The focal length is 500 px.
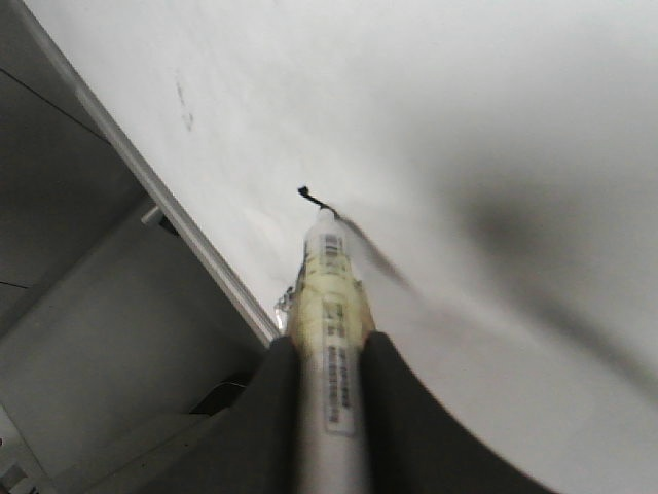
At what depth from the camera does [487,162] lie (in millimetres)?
123

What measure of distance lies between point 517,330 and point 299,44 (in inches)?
4.24

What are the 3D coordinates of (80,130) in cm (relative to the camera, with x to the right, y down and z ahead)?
(-56.0, -23.5, 112.7)

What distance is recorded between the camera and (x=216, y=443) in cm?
7.3

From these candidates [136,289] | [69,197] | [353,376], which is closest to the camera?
[353,376]

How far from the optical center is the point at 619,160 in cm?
9.8

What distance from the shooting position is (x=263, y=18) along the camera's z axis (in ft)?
0.551

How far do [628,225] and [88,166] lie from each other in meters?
1.294

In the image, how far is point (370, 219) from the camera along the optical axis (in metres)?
0.169

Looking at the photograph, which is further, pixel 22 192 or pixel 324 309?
pixel 22 192

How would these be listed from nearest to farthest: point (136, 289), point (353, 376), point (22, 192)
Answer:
point (353, 376), point (22, 192), point (136, 289)

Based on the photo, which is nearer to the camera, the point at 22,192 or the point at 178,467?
the point at 178,467

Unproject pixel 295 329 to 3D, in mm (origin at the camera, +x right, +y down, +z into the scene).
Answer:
(-9, 23, 122)

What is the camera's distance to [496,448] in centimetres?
16.8

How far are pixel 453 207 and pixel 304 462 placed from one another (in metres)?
0.079

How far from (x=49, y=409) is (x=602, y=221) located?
151.0 centimetres

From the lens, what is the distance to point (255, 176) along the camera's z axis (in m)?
0.218

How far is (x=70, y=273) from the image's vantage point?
140.2 cm

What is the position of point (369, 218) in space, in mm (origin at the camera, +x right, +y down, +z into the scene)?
(12, -6, 169)

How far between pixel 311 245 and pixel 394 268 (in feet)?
0.104

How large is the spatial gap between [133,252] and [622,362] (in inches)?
55.03

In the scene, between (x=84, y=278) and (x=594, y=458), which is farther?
(x=84, y=278)

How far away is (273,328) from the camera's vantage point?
276 mm
